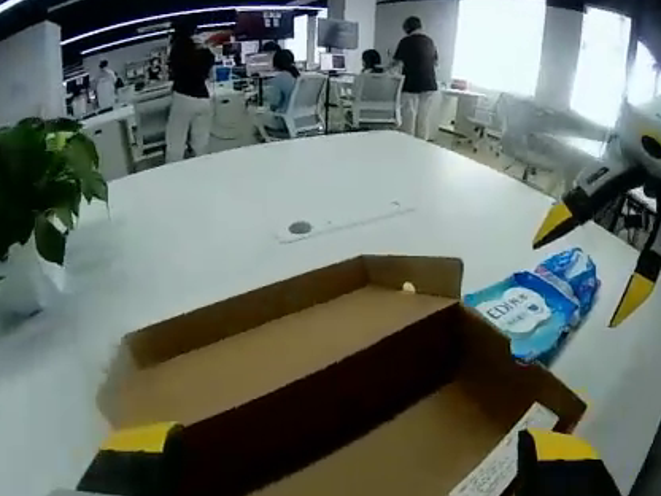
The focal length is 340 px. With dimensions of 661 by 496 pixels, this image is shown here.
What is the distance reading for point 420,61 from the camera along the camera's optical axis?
279.3cm

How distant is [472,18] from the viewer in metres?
3.921

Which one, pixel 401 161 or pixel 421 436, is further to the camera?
pixel 401 161

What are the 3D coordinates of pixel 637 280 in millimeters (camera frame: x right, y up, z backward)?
(231, -19, -172)

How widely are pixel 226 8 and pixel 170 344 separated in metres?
6.672

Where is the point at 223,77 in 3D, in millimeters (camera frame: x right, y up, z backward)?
(-1653, 2617, -4452)

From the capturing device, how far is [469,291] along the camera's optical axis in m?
0.436

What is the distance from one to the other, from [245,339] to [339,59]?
3698 millimetres

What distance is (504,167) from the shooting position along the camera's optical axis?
10.612ft

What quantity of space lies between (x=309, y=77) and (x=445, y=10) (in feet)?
11.822

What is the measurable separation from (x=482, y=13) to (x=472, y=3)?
25.1 cm

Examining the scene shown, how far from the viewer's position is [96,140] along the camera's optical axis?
2.251 metres

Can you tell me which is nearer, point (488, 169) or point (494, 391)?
point (494, 391)

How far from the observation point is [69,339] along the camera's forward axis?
0.339 m

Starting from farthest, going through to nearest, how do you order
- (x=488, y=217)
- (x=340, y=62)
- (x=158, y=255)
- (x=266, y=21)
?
(x=340, y=62)
(x=266, y=21)
(x=488, y=217)
(x=158, y=255)

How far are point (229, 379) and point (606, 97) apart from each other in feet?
15.656

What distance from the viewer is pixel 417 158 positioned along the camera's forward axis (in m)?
0.953

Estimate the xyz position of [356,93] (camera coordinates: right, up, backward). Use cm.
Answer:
(22.1, 143.1, -284.8)

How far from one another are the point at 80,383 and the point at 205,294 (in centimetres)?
20.8

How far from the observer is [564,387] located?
19.7 cm

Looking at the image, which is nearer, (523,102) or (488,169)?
(488,169)

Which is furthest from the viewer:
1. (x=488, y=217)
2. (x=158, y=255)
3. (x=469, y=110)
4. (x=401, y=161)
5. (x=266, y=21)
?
(x=469, y=110)

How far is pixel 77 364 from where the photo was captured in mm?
306
